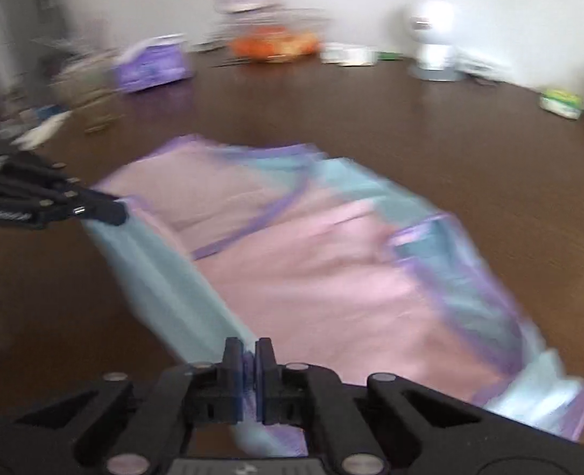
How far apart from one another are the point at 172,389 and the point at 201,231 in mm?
270

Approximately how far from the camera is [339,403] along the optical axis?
0.256 ft

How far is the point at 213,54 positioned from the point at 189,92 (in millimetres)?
263

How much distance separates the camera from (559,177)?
1.098 feet

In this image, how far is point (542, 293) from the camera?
241mm

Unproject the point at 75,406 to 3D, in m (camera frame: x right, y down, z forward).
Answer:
(-0.044, 0.035, 0.070)

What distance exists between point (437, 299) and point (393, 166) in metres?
0.166

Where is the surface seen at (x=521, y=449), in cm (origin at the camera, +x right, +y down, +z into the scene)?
(4.2, 3.6, 5.6)

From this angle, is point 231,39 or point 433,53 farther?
point 231,39

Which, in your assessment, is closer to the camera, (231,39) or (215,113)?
(215,113)

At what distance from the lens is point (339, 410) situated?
75mm

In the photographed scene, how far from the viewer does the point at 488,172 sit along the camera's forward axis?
1.164 feet

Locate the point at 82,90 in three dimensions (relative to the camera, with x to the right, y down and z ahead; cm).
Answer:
(-36.1, -26.5, 60.7)

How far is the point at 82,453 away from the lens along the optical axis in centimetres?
5.6

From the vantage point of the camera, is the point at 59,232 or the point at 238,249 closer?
the point at 238,249

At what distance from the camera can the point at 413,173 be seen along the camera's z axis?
1.204 feet

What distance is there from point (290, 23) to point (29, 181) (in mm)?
710

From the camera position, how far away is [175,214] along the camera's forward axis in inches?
14.55

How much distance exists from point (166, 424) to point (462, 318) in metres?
0.219

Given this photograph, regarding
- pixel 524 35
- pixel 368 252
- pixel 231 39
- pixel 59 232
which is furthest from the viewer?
pixel 231 39

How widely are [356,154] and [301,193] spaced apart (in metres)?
0.085

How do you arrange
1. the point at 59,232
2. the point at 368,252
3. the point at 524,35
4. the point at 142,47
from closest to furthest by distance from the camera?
the point at 368,252, the point at 59,232, the point at 524,35, the point at 142,47

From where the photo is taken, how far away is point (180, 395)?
7.7 cm
